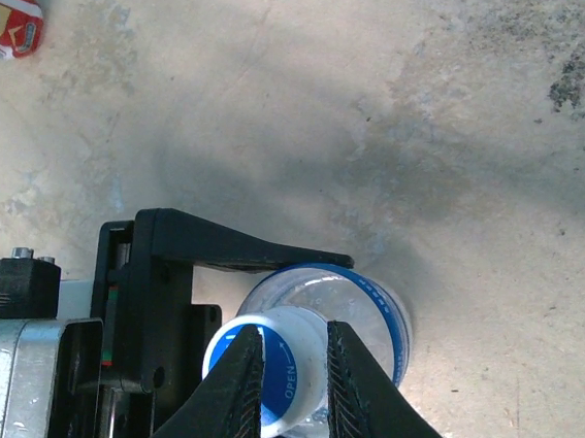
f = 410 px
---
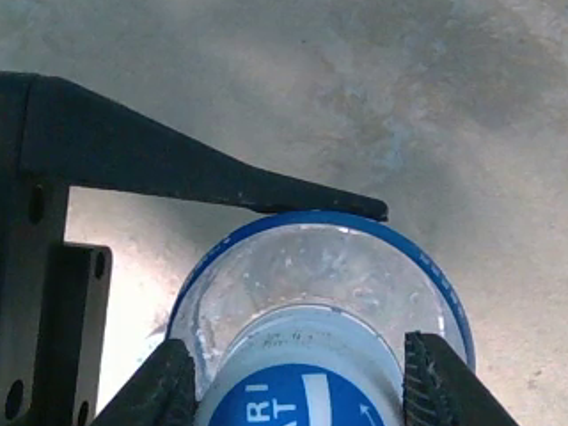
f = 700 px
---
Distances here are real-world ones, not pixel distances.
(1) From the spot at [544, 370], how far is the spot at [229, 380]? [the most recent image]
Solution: about 18.4 cm
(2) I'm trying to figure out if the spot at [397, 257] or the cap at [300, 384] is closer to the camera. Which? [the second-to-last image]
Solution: the cap at [300, 384]
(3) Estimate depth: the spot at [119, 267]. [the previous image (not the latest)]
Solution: about 16.2 cm
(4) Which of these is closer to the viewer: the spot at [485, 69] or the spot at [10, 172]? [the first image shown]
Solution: the spot at [485, 69]
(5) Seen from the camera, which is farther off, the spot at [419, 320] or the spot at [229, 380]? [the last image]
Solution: the spot at [419, 320]
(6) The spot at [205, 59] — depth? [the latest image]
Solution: about 26.2 cm
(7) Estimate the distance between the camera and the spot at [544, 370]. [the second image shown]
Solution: about 24.7 cm
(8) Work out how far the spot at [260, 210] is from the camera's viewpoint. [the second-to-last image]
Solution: about 29.1 cm
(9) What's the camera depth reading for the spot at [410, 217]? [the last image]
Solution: about 25.2 cm
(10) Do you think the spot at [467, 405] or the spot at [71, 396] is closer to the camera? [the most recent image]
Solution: the spot at [467, 405]
